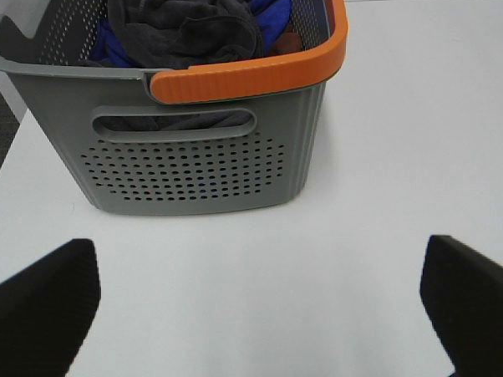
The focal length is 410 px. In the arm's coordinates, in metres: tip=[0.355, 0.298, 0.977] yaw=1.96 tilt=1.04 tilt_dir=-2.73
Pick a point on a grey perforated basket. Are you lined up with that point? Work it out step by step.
Grey perforated basket: pixel (205, 159)
Spot straight below the gripper: below the image
Gap right in the image ≈ -0.047 m
Gap up in the image ≈ 0.164 m
Image right, in the arm's axes = (cos(yaw), sin(yaw)) = (cos(1.96), sin(1.96)) = (-0.379, 0.925)
Image up, in the arm's axes = (-sin(yaw), cos(yaw)) = (-0.925, -0.379)
Move = gap right · image right + gap up · image up = -0.047 · (-0.379, 0.925) + 0.164 · (-0.925, -0.379) = (-0.134, -0.106) m
New position = tip + move = (0.355, 0.298) + (-0.134, -0.106) = (0.221, 0.192) m
Distance to move = √((-0.134)² + (-0.106)²) = 0.171 m
Lined up (within 0.02 m)? 0.171 ≥ 0.02, so no
